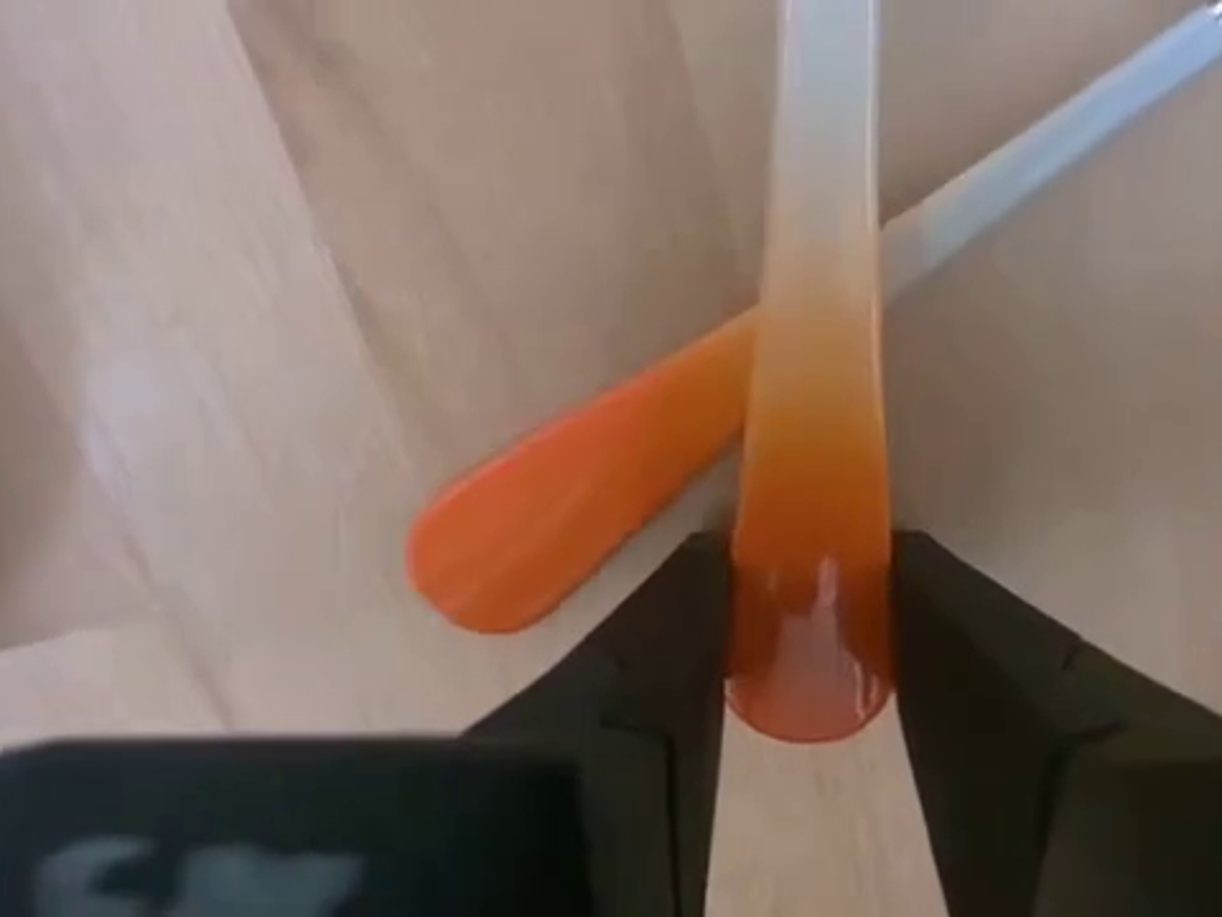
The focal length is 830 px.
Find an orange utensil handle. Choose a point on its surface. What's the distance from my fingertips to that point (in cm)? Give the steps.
Where the fingertips would meet: pixel (799, 595), depth: about 10.9 cm
Orange utensil handle: pixel (515, 533), depth: about 10.3 cm
Forward = object depth - fingertip depth = 10.3 - 10.9 = -0.6 cm
Right of the fingertips: about -3.6 cm
Down from the fingertips: about -0.9 cm
Total distance = sqrt(forward^2 + right^2 + down^2) = sqrt((-0.6)^2 + (-3.6)^2 + (-0.9)^2) = 3.8 cm
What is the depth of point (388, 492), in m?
0.108
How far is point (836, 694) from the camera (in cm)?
10.0
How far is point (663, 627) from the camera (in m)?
0.083
